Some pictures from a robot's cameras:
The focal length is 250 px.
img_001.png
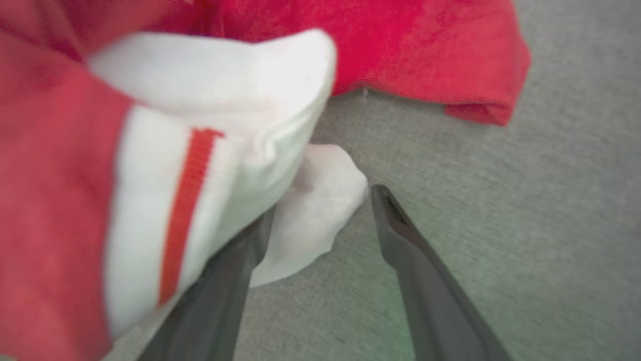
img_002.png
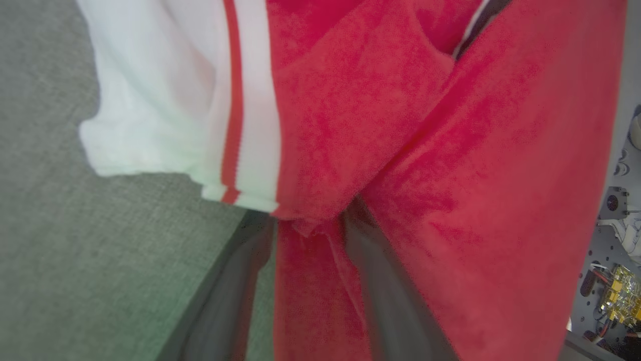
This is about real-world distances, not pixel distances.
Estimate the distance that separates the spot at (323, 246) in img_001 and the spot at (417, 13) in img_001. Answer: Approx. 0.105 meters
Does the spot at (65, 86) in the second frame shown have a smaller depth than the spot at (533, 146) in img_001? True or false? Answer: True
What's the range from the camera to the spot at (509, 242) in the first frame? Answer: Approx. 0.097 meters
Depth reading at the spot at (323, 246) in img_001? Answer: Approx. 0.104 meters
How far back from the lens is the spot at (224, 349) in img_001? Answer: Approx. 0.059 meters
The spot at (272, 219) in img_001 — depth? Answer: Approx. 0.095 meters
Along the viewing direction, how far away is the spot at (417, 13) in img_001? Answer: Approx. 0.100 meters
